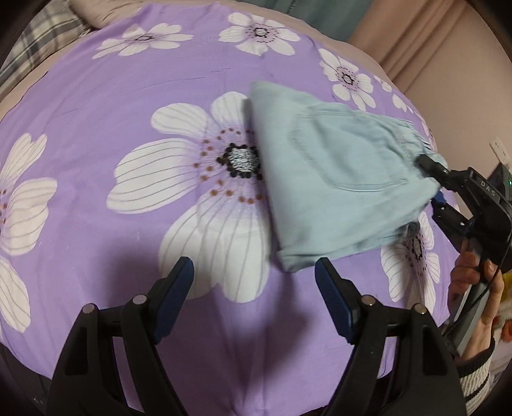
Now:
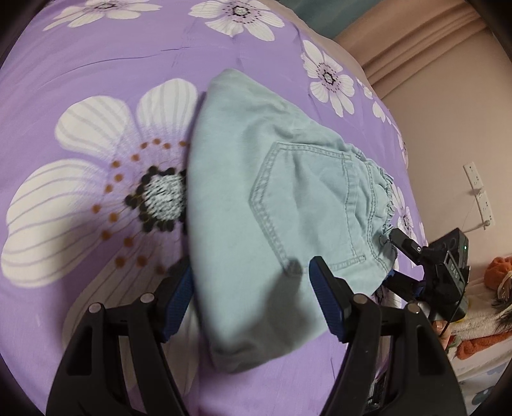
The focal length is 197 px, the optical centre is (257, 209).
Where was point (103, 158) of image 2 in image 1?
[196, 138]
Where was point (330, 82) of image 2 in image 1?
[350, 83]
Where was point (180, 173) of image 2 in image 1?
[250, 148]
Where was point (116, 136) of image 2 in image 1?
[201, 127]
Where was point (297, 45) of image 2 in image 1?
[314, 54]
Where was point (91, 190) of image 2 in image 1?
[191, 155]
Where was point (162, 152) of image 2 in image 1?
[236, 136]
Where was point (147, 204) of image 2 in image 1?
[232, 162]
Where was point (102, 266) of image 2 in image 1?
[203, 195]
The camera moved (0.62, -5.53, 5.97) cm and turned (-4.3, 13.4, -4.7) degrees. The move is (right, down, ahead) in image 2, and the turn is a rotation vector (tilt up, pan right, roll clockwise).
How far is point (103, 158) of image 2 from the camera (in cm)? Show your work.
Same point in image 1: (196, 138)
Lens distortion: too large to triangulate
Estimated depth ≈ 9.4 cm
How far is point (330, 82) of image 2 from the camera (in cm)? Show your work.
Same point in image 1: (350, 83)
Lens distortion: too large to triangulate
Estimated depth ≈ 40.3 cm
